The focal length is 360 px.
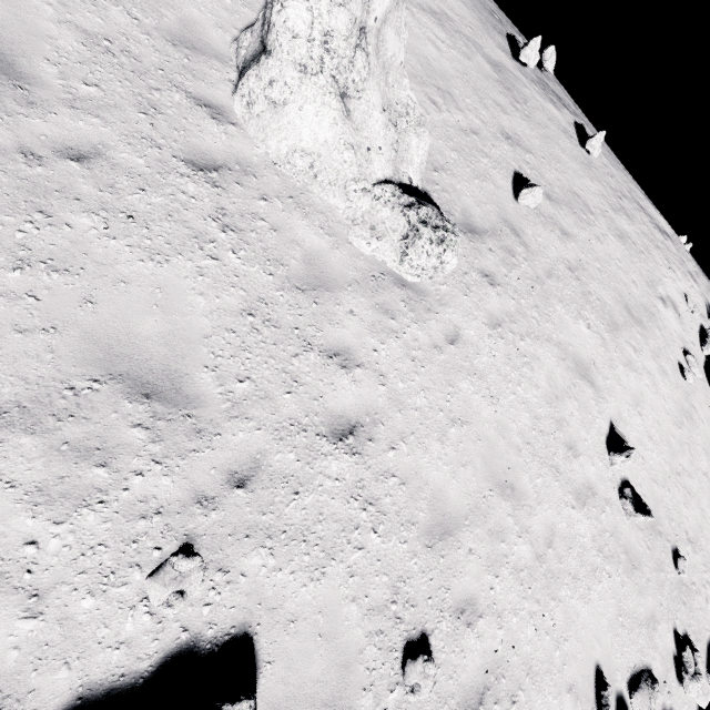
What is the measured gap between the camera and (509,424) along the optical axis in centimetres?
677

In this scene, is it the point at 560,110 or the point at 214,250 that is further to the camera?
the point at 560,110

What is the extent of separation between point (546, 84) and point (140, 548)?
18.1m

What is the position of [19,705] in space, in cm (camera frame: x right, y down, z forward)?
(-255, 266, 270)

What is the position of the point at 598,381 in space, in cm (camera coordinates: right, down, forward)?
(622, 67, 907)

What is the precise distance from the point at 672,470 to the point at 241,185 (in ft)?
43.2

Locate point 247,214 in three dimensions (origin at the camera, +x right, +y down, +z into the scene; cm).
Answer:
(-152, -199, 504)

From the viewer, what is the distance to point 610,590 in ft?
23.6

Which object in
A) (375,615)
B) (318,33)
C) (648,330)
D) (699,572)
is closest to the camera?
(375,615)

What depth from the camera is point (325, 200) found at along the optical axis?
5.91m

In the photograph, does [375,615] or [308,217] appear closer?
[375,615]

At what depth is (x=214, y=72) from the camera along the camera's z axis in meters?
5.50

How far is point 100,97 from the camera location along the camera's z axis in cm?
443

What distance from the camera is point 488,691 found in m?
5.04

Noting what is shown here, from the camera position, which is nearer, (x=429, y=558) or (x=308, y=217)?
(x=429, y=558)

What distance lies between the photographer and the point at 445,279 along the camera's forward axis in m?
6.95

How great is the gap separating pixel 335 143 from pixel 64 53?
11.4ft

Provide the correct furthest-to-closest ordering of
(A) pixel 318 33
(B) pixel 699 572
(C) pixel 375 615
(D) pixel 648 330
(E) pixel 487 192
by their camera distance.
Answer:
(D) pixel 648 330 > (B) pixel 699 572 > (E) pixel 487 192 > (A) pixel 318 33 > (C) pixel 375 615

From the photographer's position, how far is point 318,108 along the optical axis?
17.0 ft

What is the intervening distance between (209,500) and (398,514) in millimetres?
2561

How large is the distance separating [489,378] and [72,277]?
6.46 m

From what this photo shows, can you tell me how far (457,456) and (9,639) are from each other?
5.39m

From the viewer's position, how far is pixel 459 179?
26.8 feet
